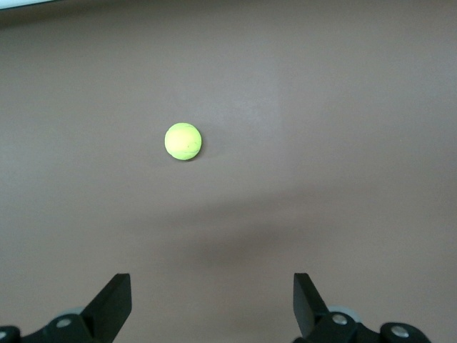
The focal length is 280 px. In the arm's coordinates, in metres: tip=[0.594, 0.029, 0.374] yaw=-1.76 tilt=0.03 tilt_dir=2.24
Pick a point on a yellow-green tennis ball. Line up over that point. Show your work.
Yellow-green tennis ball: pixel (183, 138)
Going straight down, the gripper lands at: (229, 183)
Error right in the image ≈ -0.085 m
Error up in the image ≈ 0.092 m
Image right, in the arm's axes = (cos(yaw), sin(yaw)) = (cos(-1.76), sin(-1.76)) = (-0.188, -0.982)
Image up, in the arm's axes = (-sin(yaw), cos(yaw)) = (0.982, -0.188)
Move = error right × image right + error up × image up = -0.085 × (-0.188, -0.982) + 0.092 × (0.982, -0.188) = (0.106, 0.066) m
Target = tip + move = (0.594, 0.029) + (0.106, 0.066) = (0.700, 0.095) m
Distance to move = √(0.106² + 0.066²) = 0.125 m
Lined up to begin with (within 0.02 m)? 0.125 ≥ 0.02, so no
